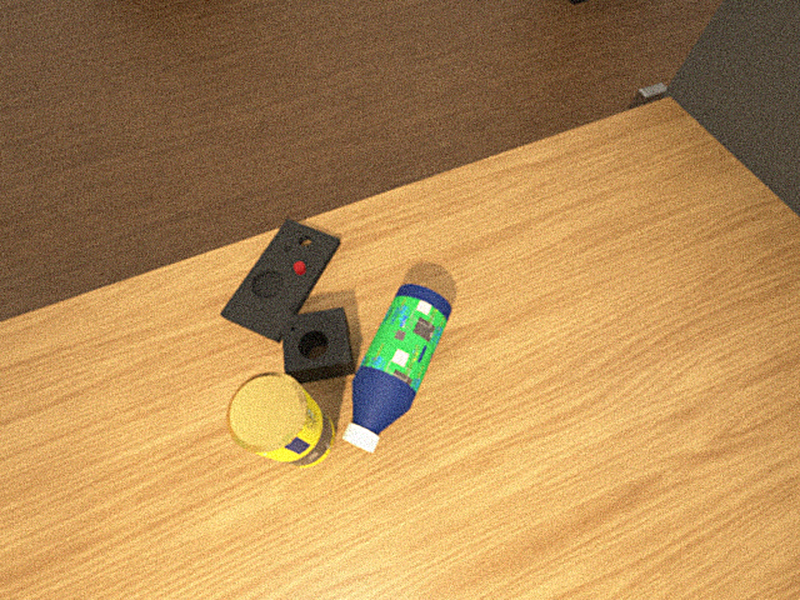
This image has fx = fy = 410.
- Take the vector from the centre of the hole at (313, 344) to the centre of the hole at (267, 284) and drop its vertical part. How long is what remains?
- 10.4 centimeters.
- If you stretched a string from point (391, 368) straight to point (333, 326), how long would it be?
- 7.5 centimeters.
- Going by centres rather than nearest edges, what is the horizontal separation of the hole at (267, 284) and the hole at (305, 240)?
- 6.7 centimeters.
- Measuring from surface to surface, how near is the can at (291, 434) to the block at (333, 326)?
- 2.6 centimeters.
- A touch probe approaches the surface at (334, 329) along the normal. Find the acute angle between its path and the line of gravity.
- 0°.
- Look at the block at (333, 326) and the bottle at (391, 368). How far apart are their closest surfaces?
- 0.7 centimeters.
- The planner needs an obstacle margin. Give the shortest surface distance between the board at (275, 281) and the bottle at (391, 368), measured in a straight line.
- 9.6 centimeters.
